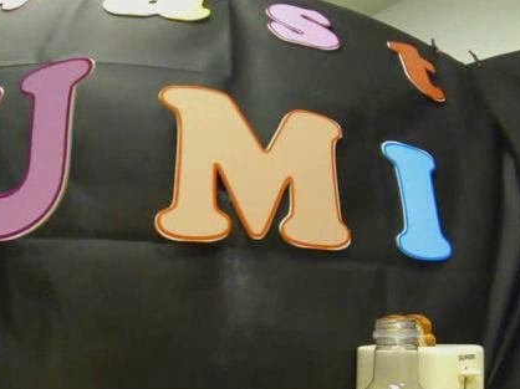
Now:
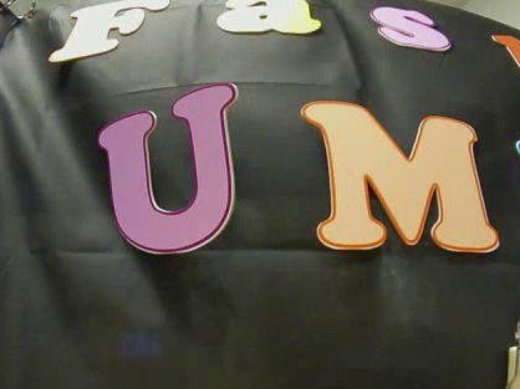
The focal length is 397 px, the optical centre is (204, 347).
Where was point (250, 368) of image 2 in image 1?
[76, 370]
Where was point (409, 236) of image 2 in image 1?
[255, 230]
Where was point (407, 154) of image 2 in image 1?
[264, 145]
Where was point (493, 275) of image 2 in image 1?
[341, 273]
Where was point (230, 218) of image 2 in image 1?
[60, 203]
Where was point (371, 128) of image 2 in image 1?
[230, 116]
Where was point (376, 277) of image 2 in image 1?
[217, 272]
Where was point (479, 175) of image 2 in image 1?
[338, 172]
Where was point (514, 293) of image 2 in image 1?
[363, 292]
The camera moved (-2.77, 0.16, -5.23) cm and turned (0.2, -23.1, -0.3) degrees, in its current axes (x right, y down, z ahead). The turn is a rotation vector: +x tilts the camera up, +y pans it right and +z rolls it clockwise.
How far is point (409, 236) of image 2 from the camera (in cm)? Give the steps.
Same point in image 1: (255, 230)
Lens distortion: too large to triangulate
Estimated depth ~ 56.5 cm
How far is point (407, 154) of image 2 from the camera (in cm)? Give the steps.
Same point in image 1: (264, 145)
Lens distortion: too large to triangulate
Estimated depth ~ 55.5 cm
